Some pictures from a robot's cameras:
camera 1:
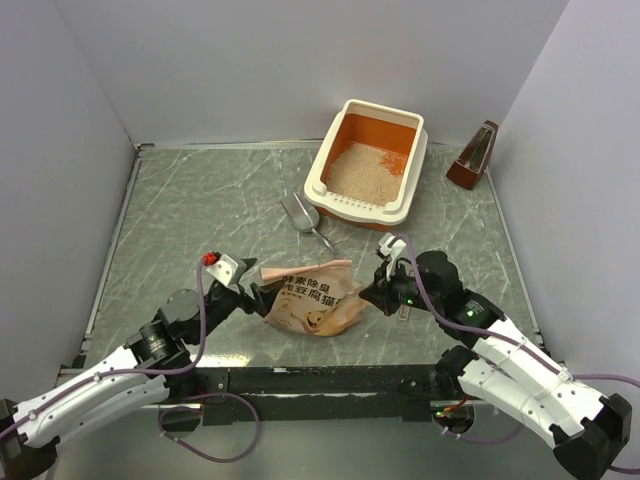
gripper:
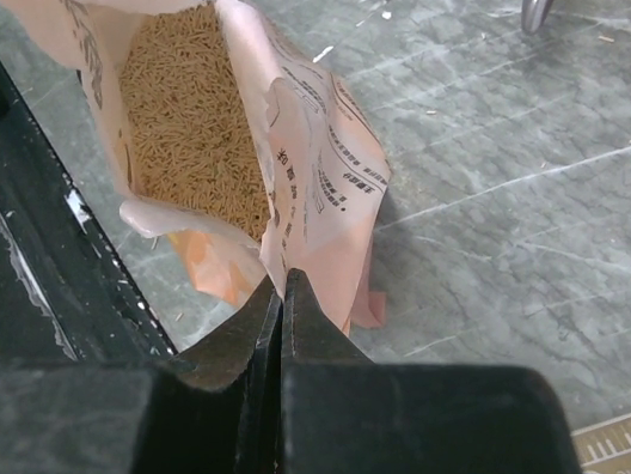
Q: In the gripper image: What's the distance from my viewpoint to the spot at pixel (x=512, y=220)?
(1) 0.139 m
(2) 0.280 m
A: (2) 0.280 m
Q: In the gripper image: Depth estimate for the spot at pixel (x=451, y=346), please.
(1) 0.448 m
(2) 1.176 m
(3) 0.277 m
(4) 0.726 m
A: (3) 0.277 m
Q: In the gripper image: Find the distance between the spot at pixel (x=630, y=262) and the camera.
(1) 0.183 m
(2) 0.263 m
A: (2) 0.263 m
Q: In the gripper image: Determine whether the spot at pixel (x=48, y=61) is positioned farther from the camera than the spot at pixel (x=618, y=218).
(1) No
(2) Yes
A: (2) Yes
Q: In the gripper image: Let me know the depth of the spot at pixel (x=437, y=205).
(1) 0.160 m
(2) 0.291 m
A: (2) 0.291 m
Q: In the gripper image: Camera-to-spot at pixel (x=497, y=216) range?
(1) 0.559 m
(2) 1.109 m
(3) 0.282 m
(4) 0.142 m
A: (3) 0.282 m
